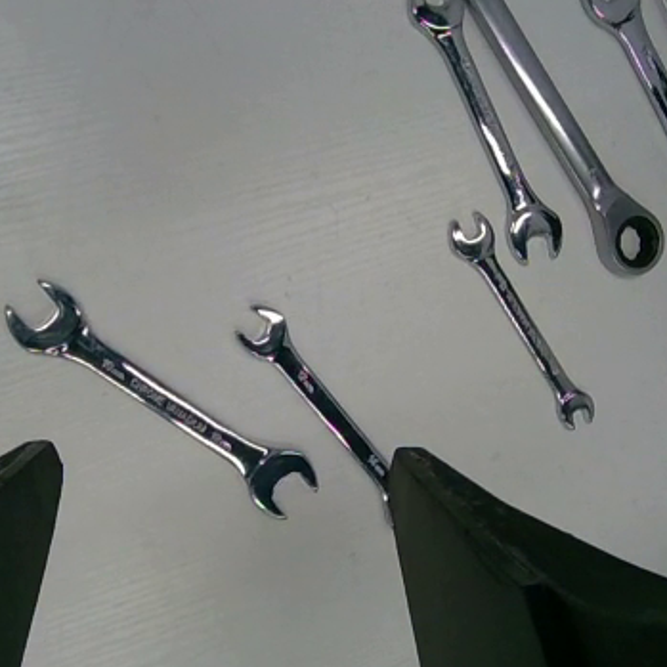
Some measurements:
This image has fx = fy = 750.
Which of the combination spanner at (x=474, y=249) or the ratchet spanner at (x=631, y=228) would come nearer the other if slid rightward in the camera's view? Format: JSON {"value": "the combination spanner"}
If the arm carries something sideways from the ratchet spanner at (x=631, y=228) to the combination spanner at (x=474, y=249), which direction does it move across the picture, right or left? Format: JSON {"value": "left"}
